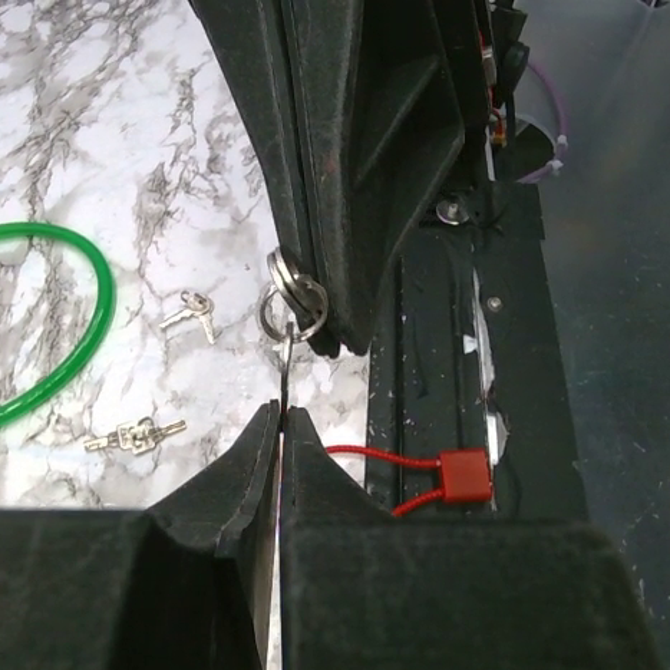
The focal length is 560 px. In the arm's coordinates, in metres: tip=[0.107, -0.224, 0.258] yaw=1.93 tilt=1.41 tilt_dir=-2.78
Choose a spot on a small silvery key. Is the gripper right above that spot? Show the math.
Small silvery key: at (197, 304)
Spot straight below the gripper: (312, 574)
Error right in the image ≈ -0.093 m
Error up in the image ≈ 0.208 m
Image right, in the arm's axes = (cos(yaw), sin(yaw)) = (cos(1.93), sin(1.93)) = (-0.352, 0.936)
Image up, in the arm's axes = (-sin(yaw), cos(yaw)) = (-0.936, -0.352)
Move = error right · image right + error up · image up = -0.093 · (-0.352, 0.936) + 0.208 · (-0.936, -0.352) = (-0.162, -0.160) m
Goal = tip + move = (0.107, -0.224) + (-0.162, -0.160) = (-0.055, -0.384) m
Length of the move = √((-0.162)² + (-0.160)²) = 0.228 m
Lined up (within 0.02 m)? 0.228 ≥ 0.02, so no
